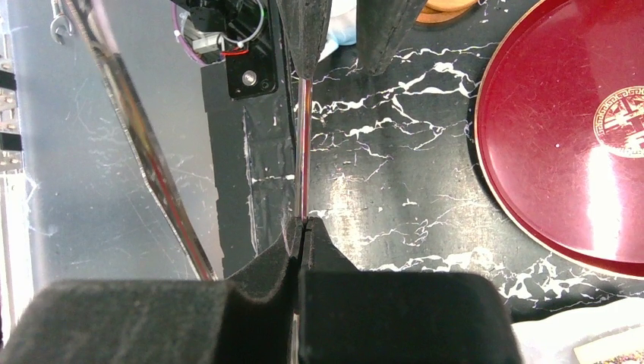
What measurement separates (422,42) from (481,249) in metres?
0.25

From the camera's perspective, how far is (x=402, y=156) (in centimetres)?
38.8

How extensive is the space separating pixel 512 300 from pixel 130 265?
0.53m

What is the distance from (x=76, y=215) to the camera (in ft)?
1.76

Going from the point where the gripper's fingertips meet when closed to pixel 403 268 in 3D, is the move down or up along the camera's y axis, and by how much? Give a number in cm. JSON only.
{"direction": "down", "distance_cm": 8.1}

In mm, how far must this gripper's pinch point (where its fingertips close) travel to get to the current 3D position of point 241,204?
315

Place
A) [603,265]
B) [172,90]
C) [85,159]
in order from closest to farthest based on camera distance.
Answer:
[603,265] < [172,90] < [85,159]

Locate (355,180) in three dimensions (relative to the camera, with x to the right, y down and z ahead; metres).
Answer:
(0.040, -0.006, 0.405)

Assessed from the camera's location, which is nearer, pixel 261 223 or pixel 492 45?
pixel 492 45

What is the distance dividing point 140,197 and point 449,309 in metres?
0.55

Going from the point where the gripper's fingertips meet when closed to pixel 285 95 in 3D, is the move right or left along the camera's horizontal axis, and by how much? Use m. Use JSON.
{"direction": "left", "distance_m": 0.041}

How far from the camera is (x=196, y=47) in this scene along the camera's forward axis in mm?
464

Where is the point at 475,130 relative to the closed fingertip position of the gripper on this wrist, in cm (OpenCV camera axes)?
(16.7, -7.5, 19.3)

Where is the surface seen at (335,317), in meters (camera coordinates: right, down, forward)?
(0.001, 0.012, 0.031)

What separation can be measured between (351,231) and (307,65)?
1.034 feet

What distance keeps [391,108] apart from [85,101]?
19.22 inches

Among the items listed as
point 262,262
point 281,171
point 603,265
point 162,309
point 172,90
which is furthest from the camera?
point 172,90

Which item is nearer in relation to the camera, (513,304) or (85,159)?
(513,304)

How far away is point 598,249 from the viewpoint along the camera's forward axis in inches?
13.06

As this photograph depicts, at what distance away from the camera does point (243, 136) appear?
1.463 ft

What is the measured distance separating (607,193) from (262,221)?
0.39m

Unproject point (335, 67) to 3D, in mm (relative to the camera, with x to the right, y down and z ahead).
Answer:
(16, -146, 409)

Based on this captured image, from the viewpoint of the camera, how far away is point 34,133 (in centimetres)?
56.2

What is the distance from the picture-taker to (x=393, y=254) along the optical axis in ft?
1.29

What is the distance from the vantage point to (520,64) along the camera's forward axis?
34.9 cm

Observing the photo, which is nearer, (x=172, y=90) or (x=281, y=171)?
(x=281, y=171)

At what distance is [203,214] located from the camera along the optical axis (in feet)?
1.52
